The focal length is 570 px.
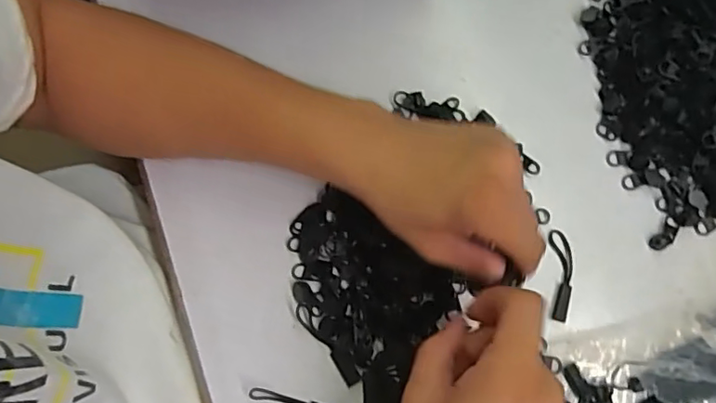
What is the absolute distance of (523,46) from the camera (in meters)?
0.386

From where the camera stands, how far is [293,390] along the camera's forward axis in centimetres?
34.7

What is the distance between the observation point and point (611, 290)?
34.4 centimetres

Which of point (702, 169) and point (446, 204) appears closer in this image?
point (446, 204)

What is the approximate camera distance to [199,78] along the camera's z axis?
0.322 metres

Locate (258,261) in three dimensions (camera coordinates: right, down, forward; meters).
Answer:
(-0.062, 0.039, 0.371)

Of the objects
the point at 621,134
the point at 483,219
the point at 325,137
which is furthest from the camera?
the point at 621,134

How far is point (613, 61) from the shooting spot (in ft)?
1.214

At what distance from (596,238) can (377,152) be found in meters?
0.166

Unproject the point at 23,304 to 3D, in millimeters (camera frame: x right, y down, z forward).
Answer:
(-164, 52, 301)

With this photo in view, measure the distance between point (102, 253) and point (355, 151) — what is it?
0.159m

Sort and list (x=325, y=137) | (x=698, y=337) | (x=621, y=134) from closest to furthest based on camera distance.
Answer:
(x=325, y=137) → (x=698, y=337) → (x=621, y=134)

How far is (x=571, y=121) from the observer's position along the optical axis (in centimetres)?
37.2

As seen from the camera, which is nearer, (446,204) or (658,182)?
(446,204)

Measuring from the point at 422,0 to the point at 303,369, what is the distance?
25.9cm

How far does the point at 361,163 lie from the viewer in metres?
0.288

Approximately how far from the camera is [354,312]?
350mm

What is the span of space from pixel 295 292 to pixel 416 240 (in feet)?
0.327

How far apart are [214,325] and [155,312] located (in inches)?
1.39

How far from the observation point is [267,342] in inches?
14.03

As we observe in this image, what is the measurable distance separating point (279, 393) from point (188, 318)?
7.3 cm

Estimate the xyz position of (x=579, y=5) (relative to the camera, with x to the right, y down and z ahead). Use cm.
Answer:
(15.4, -13.6, 38.9)
